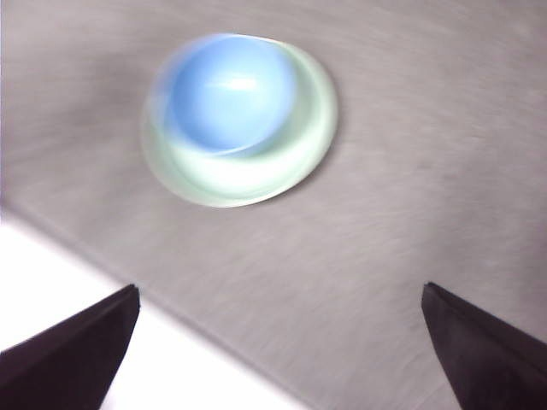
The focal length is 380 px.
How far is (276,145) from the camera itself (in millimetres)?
415

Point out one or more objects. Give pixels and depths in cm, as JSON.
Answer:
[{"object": "bowl", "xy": [229, 90], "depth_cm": 42.8}, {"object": "plate", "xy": [257, 171], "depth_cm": 40.8}]

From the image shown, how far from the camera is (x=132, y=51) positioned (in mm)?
506

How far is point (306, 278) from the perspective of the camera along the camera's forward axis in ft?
1.231

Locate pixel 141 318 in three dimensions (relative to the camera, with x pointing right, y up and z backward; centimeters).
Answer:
(-14.2, -11.7, -39.6)

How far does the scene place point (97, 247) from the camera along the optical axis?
43.1 cm

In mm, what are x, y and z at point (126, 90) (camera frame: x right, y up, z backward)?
(-194, 143, -489)

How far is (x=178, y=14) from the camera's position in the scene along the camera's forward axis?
510mm

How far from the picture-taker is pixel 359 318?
35.5 centimetres

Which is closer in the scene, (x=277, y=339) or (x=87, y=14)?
(x=277, y=339)

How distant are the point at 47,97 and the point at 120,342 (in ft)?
1.675

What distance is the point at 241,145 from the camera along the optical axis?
0.409 m

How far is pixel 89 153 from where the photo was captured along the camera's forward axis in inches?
18.54

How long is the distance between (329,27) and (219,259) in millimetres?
298

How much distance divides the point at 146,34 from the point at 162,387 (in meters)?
0.428

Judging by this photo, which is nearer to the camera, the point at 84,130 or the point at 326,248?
the point at 326,248

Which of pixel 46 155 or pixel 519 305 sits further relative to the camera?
pixel 46 155

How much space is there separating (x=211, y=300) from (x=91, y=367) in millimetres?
296
